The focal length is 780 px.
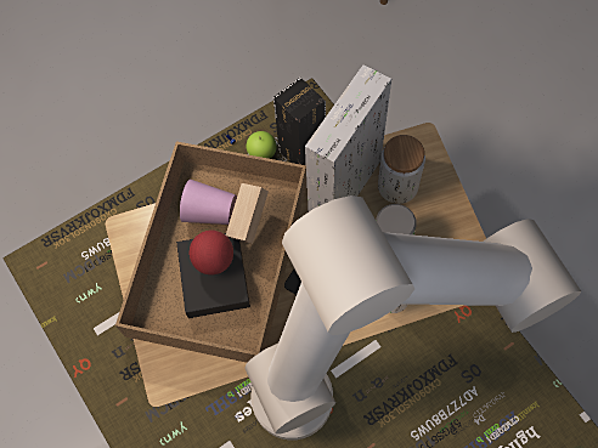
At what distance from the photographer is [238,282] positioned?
1.45 m

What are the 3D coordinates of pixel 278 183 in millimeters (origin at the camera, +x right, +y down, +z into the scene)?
(-40, -80, 1572)

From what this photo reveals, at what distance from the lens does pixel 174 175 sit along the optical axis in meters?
1.55

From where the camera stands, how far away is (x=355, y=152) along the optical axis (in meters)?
1.35

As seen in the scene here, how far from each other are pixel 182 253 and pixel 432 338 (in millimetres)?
491

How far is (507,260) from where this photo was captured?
1010mm

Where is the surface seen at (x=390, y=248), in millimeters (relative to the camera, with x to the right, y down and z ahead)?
(103, 27, 872)

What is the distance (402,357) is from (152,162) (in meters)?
1.34

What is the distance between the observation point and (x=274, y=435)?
1367 mm

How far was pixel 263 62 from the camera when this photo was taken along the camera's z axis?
2.65 meters

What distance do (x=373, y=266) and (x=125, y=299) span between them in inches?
27.51

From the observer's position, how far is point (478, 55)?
103.88 inches

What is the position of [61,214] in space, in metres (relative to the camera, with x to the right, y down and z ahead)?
(-0.735, -0.030, 2.451)

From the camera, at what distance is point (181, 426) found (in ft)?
4.57

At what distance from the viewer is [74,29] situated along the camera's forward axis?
2731 millimetres
